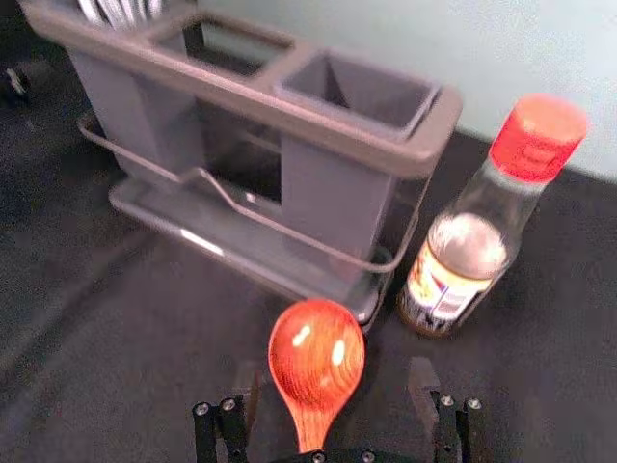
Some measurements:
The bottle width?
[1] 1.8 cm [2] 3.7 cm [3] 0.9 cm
2
